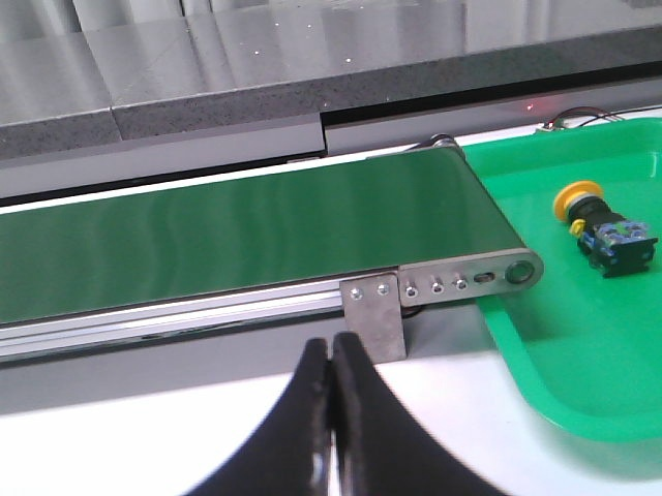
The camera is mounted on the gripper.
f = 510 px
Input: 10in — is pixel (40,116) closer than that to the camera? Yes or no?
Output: no
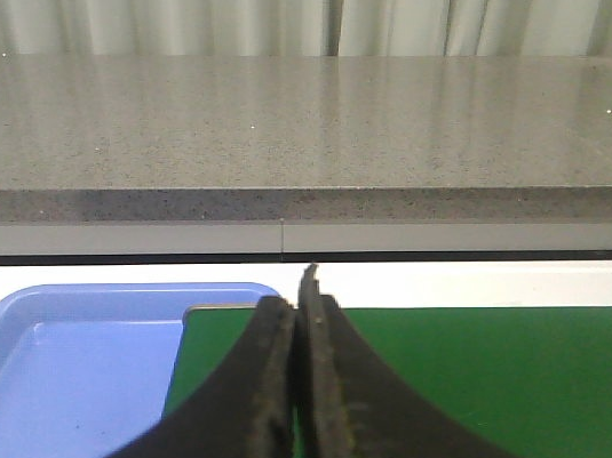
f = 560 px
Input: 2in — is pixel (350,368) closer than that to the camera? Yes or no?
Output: no
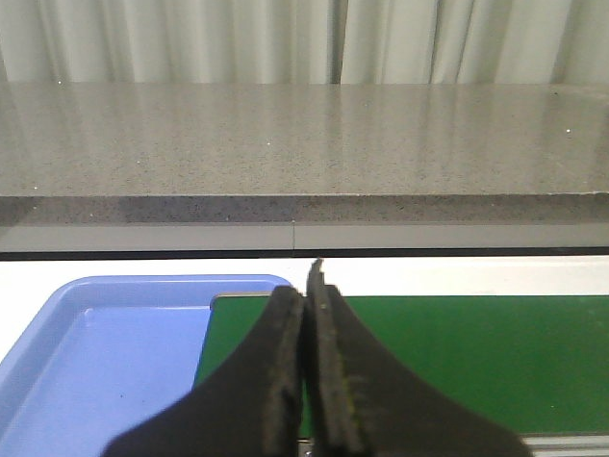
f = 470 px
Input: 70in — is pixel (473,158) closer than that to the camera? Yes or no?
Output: yes
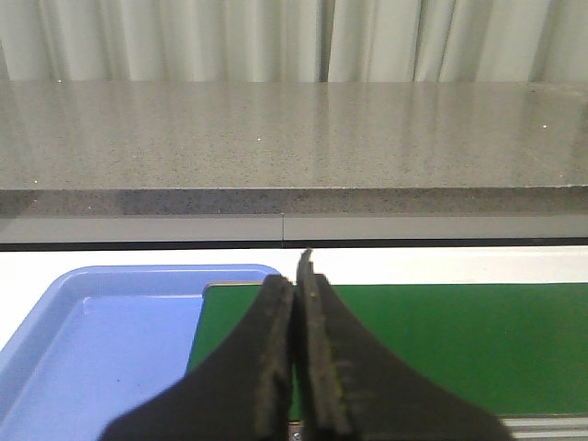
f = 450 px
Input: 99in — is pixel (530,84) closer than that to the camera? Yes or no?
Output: yes
